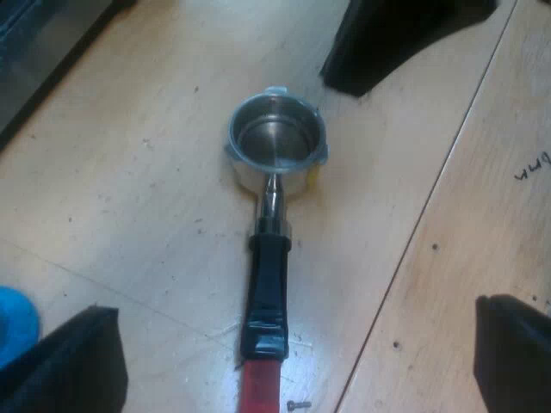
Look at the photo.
Estimate the distance between the camera and the spot at 20,276. Use a full sentence. The z-distance from the camera to the spot at 20,276 is 30.2 cm.
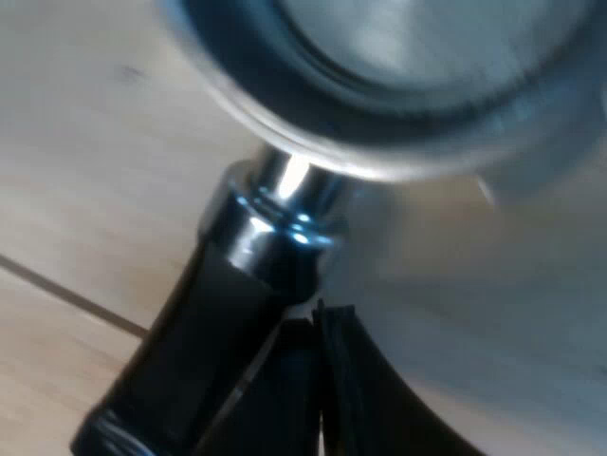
Estimate the distance between the camera and the spot at 152,215. Use a full sentence. The z-distance from the camera to the spot at 152,215 is 12.9 cm.
